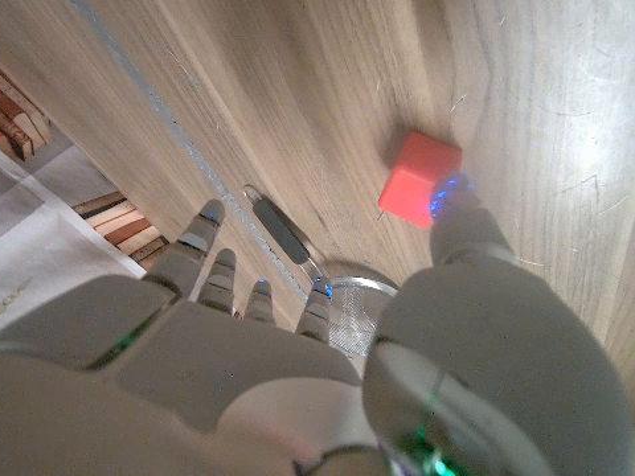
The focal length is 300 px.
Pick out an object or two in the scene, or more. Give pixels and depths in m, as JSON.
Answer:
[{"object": "red block", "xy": [417, 179], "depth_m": 0.198}]

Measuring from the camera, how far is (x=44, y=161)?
41.8 centimetres

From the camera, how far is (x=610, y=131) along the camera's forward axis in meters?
0.18

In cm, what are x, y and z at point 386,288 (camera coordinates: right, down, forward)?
(8.1, 5.7, 35.4)

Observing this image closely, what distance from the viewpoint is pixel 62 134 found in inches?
17.24

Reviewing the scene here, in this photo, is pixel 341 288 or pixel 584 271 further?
pixel 341 288

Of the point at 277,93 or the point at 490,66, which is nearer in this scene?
the point at 490,66

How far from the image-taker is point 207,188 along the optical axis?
1.250 ft

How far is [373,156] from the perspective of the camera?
0.25 m

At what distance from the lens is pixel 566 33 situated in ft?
0.52

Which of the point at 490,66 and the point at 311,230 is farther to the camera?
the point at 311,230

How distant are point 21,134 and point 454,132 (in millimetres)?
548

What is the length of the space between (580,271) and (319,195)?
0.23 metres

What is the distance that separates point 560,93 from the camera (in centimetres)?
17.4

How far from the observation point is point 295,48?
0.700 ft

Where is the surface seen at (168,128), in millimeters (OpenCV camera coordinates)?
(-168, -113, 328)

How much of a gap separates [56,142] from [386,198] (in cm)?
50.5

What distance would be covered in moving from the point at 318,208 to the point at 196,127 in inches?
5.91
